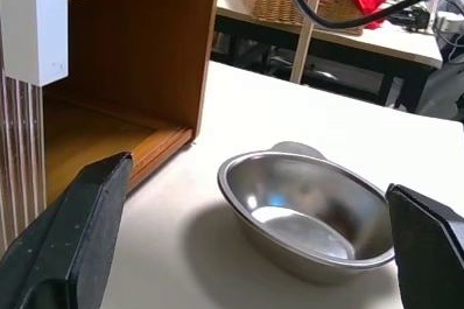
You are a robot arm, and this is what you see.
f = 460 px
**Question:** Range to the round steel bowl seen at (317, 218)? Give it in cm.
**Answer:** I'd estimate 40.5 centimetres.

**Question:** Looking at the picture, what's the actual width of the round steel bowl seen at (317, 218)? Give it in cm.
**Answer:** Maybe 14.4 centimetres.

